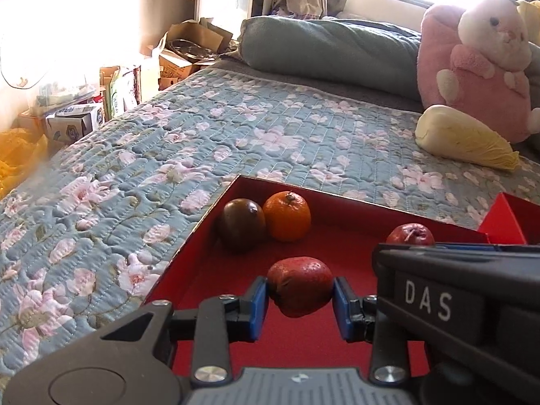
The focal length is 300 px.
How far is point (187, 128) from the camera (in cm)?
38.7
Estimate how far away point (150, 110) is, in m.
0.42
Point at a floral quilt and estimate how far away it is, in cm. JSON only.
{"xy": [74, 250], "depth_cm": 19.5}
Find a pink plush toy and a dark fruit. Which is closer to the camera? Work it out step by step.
Pink plush toy: pixel (473, 53), depth ≈ 48.4 cm
Dark fruit: pixel (299, 283), depth ≈ 13.6 cm
Compare the depths: 13.6 < 48.4
Closer to the camera: dark fruit
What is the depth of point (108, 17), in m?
1.11
